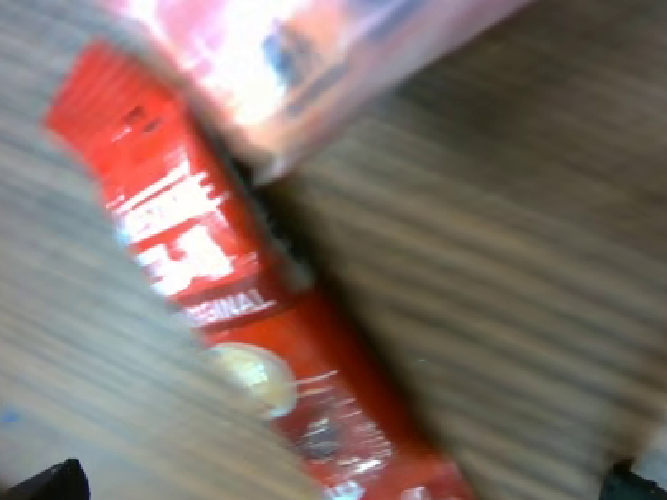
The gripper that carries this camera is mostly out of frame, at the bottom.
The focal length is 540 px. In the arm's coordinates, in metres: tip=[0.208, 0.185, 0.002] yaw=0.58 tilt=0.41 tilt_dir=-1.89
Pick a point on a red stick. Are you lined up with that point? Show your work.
Red stick: pixel (266, 372)
Spot straight below the gripper: (349, 472)
Offset right in the image ≈ -0.015 m
Offset up in the image ≈ 0.021 m
Image right, in the arm's axes = (cos(yaw), sin(yaw)) = (cos(0.58), sin(0.58)) = (0.836, 0.548)
Image up, in the arm's axes = (-sin(yaw), cos(yaw)) = (-0.548, 0.836)
Move = offset right · image right + offset up · image up = -0.015 · (0.836, 0.548) + 0.021 · (-0.548, 0.836) = (-0.024, 0.009) m
Target = tip + move = (0.208, 0.185) + (-0.024, 0.009) = (0.184, 0.194) m
Distance to move = √((-0.024)² + 0.009²) = 0.026 m
Lined up (within 0.02 m)? 0.026 ≥ 0.02, so no
